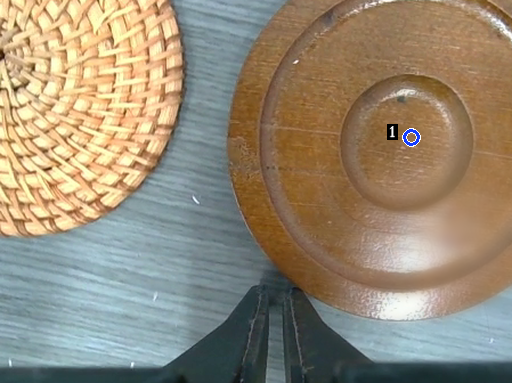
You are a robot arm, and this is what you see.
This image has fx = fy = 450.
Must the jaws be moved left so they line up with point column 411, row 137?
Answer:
No
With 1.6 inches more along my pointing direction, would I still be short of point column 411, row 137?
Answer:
No
